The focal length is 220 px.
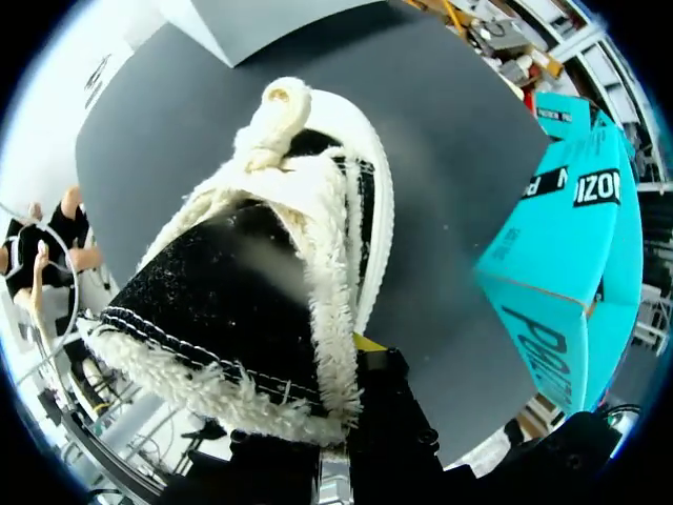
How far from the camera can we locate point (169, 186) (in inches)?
8.28

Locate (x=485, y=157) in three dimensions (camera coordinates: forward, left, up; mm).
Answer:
(212, -182, 113)

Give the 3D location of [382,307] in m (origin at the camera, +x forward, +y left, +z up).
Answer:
(0.223, -0.047, -0.060)

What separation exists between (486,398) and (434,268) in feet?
0.857

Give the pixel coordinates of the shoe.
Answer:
(264, 285)

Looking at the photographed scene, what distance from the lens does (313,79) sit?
20.3 centimetres

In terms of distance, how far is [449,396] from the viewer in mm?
235

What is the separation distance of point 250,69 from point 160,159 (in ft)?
0.543

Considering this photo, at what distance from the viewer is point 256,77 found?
0.201 meters

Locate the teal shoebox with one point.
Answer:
[557, 274]

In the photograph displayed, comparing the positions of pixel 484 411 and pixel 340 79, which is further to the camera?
pixel 484 411

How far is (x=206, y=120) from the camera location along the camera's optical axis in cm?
20.5

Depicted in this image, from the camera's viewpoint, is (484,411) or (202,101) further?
(484,411)

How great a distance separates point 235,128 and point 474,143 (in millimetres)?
283

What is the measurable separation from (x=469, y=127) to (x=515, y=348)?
0.321 metres

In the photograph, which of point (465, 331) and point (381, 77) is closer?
point (381, 77)

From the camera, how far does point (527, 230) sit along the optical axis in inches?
6.71

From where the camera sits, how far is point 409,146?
211mm

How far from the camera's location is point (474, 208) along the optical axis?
21.6cm
